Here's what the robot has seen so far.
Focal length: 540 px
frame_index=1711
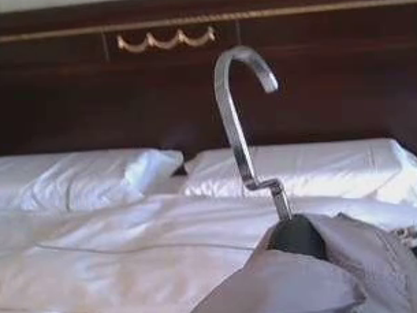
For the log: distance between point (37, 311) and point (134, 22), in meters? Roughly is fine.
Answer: About 1.2 meters apart.
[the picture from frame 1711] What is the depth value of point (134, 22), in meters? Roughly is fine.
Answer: Roughly 1.9 meters from the viewpoint.
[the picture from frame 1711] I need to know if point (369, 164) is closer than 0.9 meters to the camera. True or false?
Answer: false
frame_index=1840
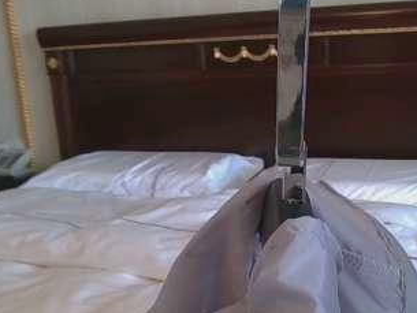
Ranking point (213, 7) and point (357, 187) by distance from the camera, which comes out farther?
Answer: Point (213, 7), by depth.
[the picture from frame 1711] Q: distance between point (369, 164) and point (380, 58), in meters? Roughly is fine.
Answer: approx 0.4 meters
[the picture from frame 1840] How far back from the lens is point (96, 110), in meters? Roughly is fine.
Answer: That's 2.4 meters.
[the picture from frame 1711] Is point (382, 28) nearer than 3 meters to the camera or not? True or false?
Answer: true
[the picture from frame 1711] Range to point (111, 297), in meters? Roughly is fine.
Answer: I'd say 1.0 meters.
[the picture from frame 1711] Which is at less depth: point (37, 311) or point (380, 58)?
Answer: Point (37, 311), I think.
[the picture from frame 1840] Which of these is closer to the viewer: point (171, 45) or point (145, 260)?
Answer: Point (145, 260).
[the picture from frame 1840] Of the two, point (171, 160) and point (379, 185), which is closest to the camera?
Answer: Point (379, 185) is closest.
